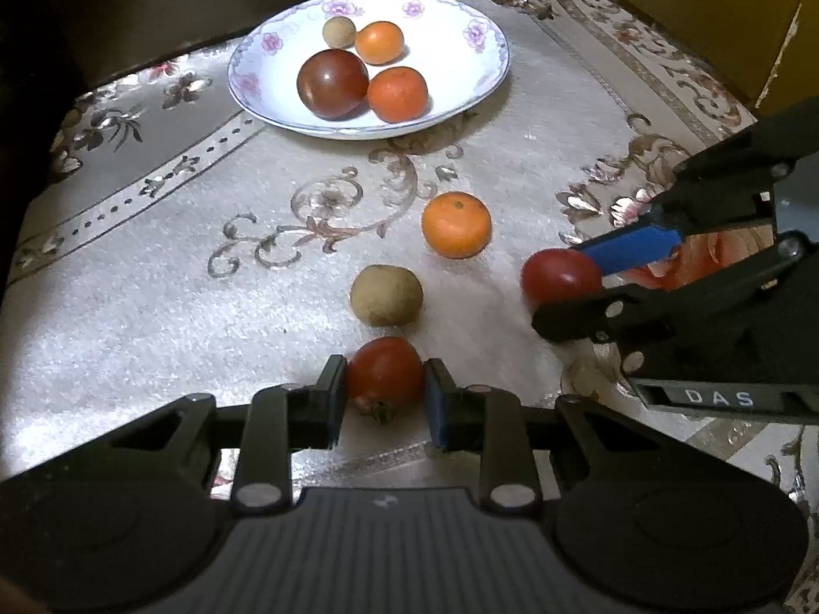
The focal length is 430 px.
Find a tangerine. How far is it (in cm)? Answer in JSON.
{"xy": [455, 225], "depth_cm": 18.4}
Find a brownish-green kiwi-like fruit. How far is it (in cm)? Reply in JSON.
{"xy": [386, 295], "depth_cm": 16.9}
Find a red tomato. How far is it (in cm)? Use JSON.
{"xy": [384, 373], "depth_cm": 13.9}
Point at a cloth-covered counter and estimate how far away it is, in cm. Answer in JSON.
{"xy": [149, 305], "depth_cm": 19.0}
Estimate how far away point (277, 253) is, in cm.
20.4
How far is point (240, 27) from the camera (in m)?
0.309
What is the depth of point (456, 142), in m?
0.240
